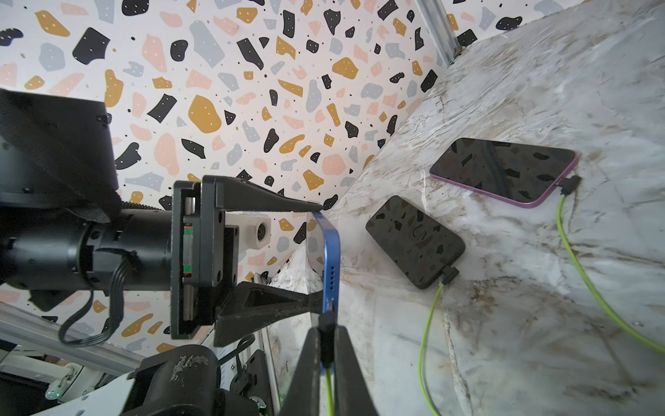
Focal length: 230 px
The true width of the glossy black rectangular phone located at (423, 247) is 7.2 centimeters.
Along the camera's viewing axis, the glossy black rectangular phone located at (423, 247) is 28.2 centimeters out.
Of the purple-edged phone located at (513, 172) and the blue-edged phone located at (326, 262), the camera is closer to the blue-edged phone.
